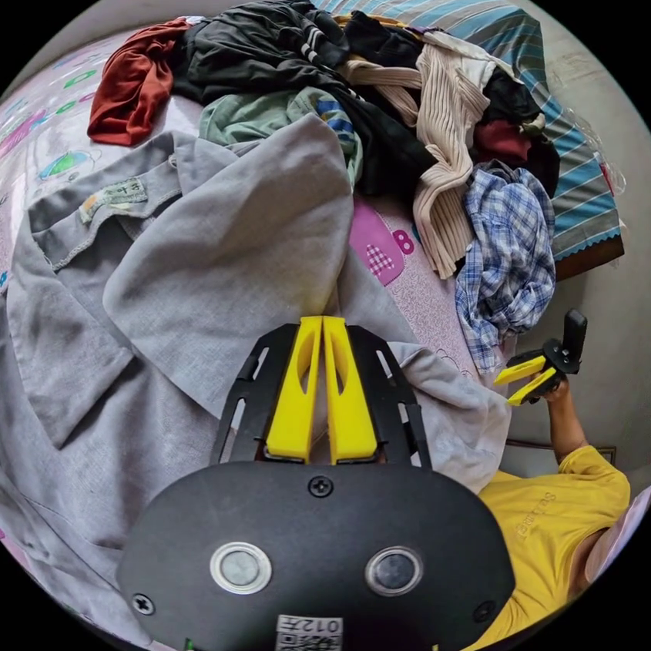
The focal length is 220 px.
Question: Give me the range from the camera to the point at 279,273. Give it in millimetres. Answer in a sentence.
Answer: Relative to the camera, the point at 279,273 sits at a depth of 174 mm.

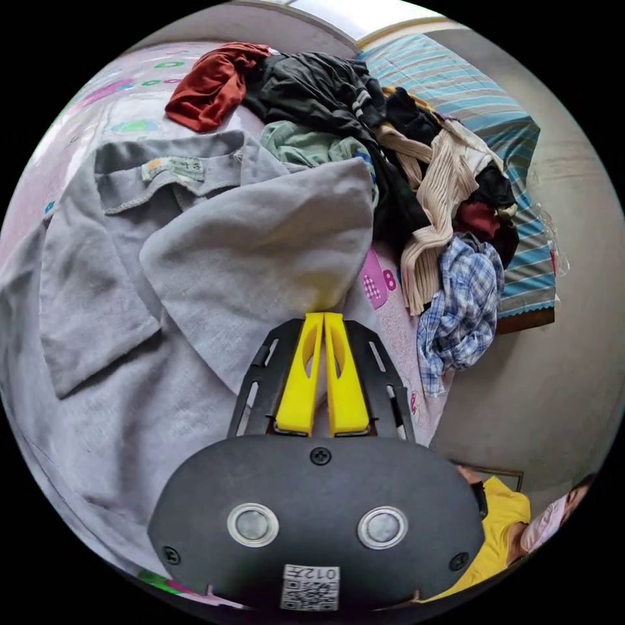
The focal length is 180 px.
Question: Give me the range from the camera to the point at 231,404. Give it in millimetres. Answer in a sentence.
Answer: Relative to the camera, the point at 231,404 sits at a depth of 134 mm.

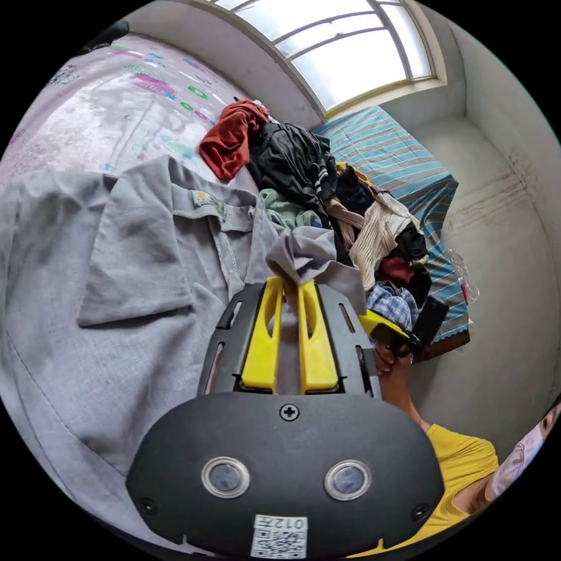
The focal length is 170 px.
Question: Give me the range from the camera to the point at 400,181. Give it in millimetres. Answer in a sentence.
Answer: Relative to the camera, the point at 400,181 sits at a depth of 1084 mm.

